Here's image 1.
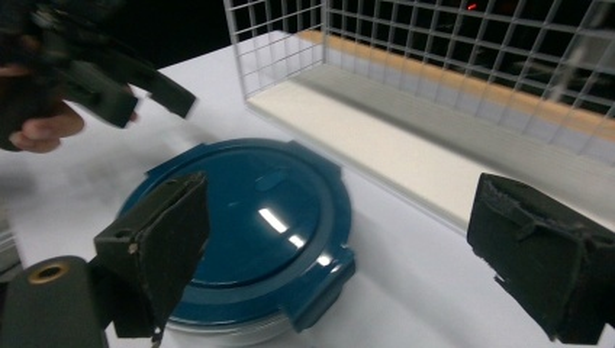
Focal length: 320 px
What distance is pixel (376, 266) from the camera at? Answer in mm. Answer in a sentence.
I'd estimate 239mm.
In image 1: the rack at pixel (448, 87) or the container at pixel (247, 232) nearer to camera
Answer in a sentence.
The nearer one is the container.
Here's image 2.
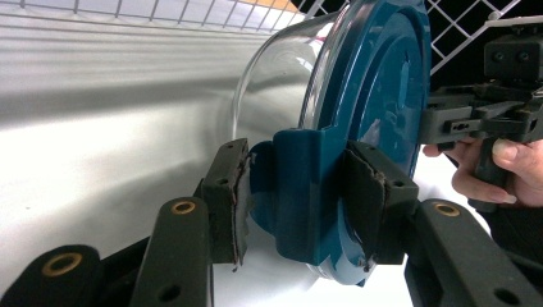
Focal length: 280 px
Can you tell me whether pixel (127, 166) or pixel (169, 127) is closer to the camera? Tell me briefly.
Closer: pixel (127, 166)
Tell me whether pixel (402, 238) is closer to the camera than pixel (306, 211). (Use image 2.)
Yep.
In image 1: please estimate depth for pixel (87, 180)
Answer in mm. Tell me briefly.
Around 320mm.
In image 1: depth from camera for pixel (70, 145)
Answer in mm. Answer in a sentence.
Pixel (70, 145) sits about 365mm away.
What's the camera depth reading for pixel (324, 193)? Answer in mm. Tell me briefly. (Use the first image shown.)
Somewhere near 204mm.
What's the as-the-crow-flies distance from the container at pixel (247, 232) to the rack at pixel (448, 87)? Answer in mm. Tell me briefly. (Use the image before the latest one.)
About 356mm.
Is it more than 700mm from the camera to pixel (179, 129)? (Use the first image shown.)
Nope.
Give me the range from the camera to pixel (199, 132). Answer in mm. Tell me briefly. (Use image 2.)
Around 174mm.
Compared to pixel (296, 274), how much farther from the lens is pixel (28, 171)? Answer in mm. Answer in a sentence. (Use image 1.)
It's 169mm deeper.
